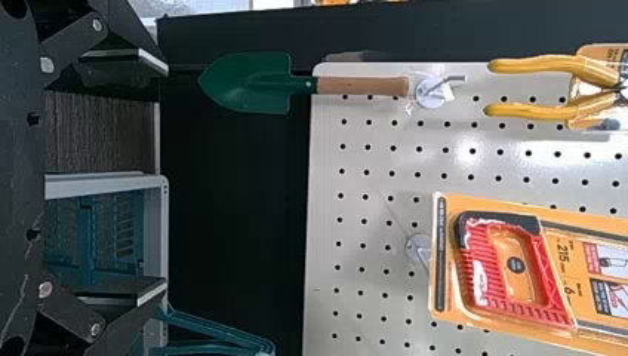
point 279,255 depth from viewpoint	18.6 in
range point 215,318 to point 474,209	16.3 in
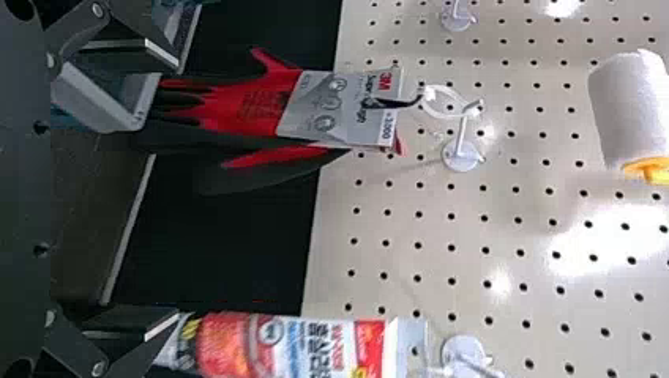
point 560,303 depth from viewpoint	10.9 in
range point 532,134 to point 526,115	0.8 in
